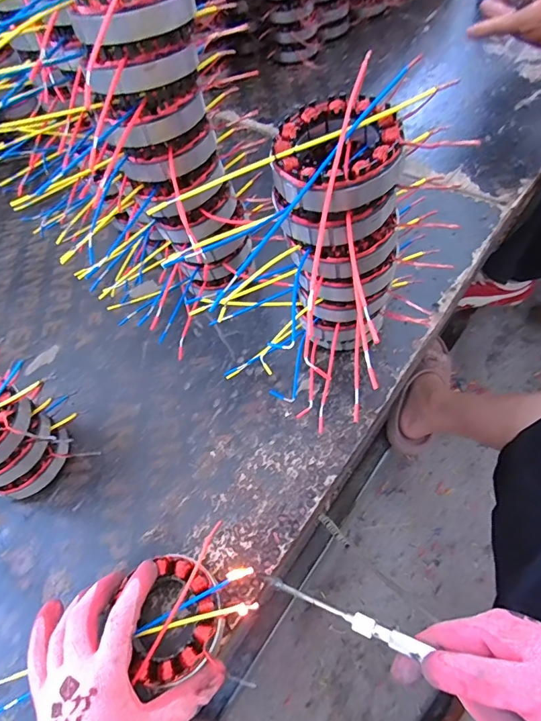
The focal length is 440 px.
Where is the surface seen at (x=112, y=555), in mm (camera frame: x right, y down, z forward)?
(-141, 174, 382)

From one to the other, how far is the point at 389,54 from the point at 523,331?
0.67 meters

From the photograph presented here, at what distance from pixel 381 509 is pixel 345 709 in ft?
1.14

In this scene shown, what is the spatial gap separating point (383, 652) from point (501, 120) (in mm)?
885

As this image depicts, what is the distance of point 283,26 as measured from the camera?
75.2cm

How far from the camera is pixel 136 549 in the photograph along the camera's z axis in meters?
0.38

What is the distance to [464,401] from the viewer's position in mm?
683

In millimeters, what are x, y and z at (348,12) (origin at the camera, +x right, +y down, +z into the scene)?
(144, -640, 823)

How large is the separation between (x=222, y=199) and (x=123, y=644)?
0.38m

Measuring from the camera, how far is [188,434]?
1.428 feet

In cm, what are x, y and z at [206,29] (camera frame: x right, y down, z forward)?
(-10.2, -52.3, 70.4)

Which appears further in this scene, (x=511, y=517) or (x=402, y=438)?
(x=402, y=438)

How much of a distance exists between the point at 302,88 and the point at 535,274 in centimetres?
52.3

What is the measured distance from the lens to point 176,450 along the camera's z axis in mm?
428

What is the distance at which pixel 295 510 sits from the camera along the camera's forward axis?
0.38m

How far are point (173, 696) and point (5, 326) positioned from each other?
1.537 feet

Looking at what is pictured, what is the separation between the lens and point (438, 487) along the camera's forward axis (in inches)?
35.71

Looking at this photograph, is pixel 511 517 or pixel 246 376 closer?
pixel 246 376

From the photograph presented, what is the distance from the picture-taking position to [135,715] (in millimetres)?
270

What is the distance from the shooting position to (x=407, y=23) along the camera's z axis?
2.742 ft

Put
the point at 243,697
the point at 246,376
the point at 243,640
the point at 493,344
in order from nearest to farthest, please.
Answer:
the point at 246,376 → the point at 243,640 → the point at 243,697 → the point at 493,344

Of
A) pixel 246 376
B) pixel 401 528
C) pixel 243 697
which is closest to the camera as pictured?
pixel 246 376

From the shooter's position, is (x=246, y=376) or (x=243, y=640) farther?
(x=243, y=640)
